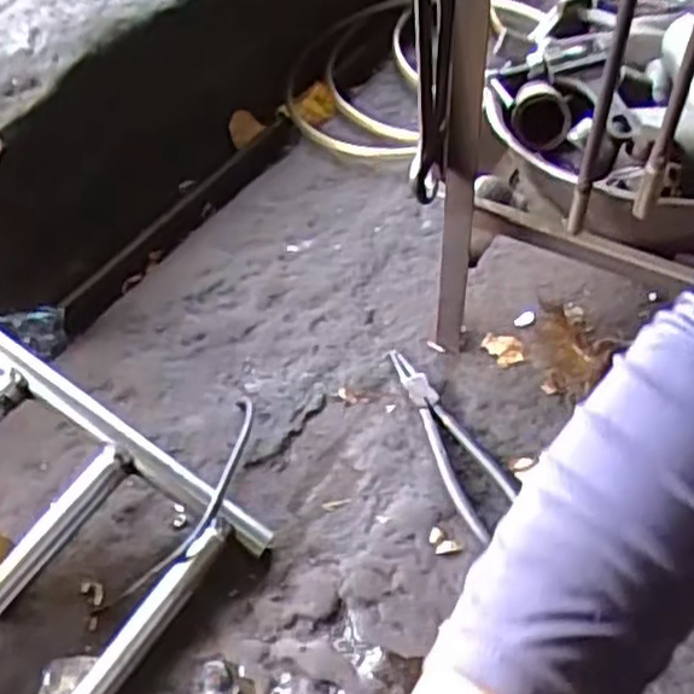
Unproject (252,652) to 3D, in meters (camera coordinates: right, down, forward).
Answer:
(-0.068, 0.221, 0.610)

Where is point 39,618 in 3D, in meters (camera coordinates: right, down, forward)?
(-0.233, 0.205, 0.637)

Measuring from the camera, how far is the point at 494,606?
0.926ft

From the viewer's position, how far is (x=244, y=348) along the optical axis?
0.808 m

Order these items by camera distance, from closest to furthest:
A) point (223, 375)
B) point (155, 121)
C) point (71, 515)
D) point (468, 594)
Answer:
1. point (468, 594)
2. point (71, 515)
3. point (223, 375)
4. point (155, 121)

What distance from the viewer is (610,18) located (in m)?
0.920

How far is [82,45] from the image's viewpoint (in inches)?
33.97

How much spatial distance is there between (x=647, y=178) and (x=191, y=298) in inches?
18.61

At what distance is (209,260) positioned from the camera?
0.887 meters

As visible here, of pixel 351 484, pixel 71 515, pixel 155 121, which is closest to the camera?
pixel 71 515

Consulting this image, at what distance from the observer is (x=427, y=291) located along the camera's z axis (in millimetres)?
852

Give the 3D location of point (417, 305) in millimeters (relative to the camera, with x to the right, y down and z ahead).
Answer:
(70, -41, 842)

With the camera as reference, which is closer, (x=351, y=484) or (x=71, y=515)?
(x=71, y=515)

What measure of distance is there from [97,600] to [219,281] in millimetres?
352

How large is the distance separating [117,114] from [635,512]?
82.5cm

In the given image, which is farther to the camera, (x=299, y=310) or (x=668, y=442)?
(x=299, y=310)

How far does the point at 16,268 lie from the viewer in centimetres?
88.4

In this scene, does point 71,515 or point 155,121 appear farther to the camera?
point 155,121

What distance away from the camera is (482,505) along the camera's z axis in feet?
2.230

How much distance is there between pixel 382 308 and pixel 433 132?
23.7 centimetres

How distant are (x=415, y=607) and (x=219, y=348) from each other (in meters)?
0.323

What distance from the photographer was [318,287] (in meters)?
0.853

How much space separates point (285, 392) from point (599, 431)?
482 millimetres
